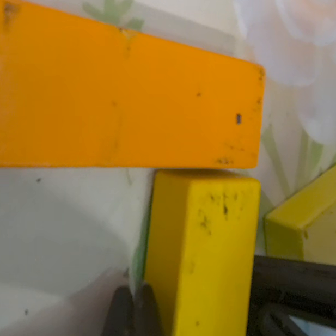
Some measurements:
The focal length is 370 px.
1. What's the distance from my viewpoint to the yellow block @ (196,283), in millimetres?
99 mm.
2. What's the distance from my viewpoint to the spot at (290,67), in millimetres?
139 mm.
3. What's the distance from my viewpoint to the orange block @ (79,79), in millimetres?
67 mm.
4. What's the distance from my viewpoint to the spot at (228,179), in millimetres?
102 mm.
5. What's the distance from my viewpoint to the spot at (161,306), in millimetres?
99 mm.
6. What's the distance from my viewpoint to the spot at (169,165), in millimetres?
87 mm.
